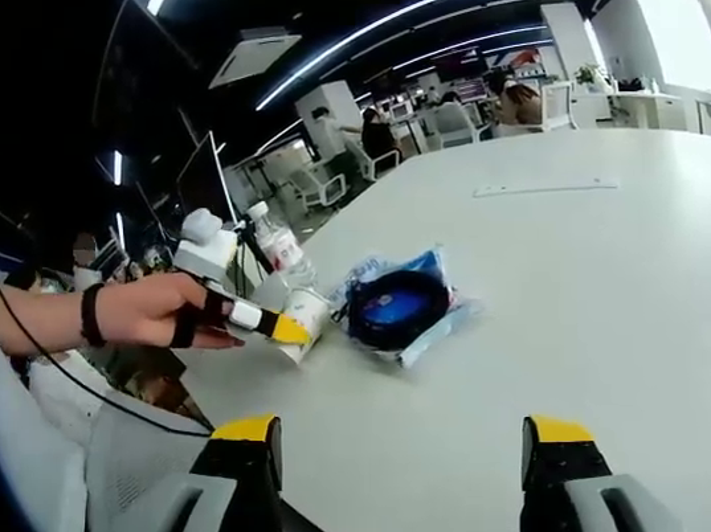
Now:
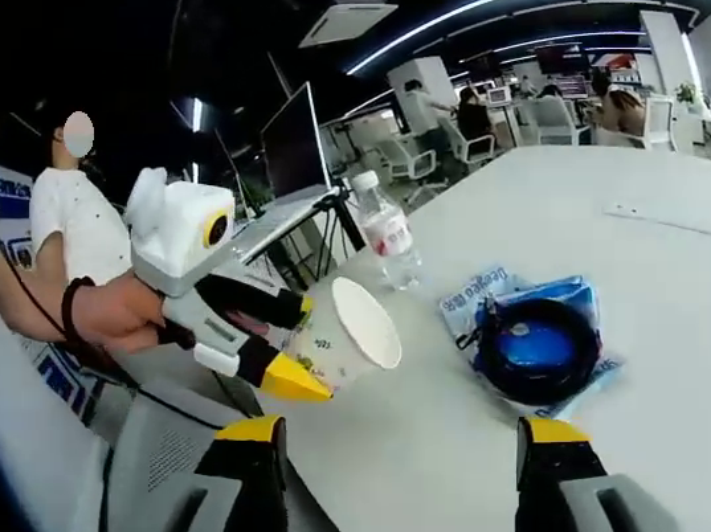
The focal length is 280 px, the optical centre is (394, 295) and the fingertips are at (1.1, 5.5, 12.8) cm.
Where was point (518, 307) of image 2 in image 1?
[379, 282]
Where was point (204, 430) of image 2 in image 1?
[172, 438]
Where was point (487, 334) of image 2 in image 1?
[354, 306]
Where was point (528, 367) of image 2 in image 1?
[389, 324]
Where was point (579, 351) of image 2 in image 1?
[429, 304]
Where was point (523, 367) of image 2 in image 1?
[385, 325]
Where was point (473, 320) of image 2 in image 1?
[345, 300]
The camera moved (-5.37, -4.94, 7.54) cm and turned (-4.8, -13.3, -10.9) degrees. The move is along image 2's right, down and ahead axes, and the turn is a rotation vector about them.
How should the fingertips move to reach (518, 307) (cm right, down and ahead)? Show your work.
In image 1: (379, 282)
Lens distortion: too large to triangulate
Depth by eye ≈ 24.7 cm
Right of the camera ≈ 11.7 cm
Down from the camera ≈ 1.2 cm
From the fingertips = (right, down, depth) - fingertips = (11.7, 1.2, 24.7) - (1.1, 5.5, 12.8) = (10.6, -4.3, 11.9) cm
If I closed now, would that point be between the fingertips? no
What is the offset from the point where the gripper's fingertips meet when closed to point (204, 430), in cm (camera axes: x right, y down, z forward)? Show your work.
In image 1: (172, 438)
Lens distortion: too large to triangulate
Depth by eye ≈ 20.5 cm
Right of the camera ≈ -18.8 cm
Down from the camera ≈ 13.4 cm
From the fingertips = (right, down, depth) - fingertips = (-18.8, 13.4, 20.5) - (1.1, 5.5, 12.8) = (-19.9, 7.9, 7.7) cm
If I closed now, would that point be between the fingertips? no
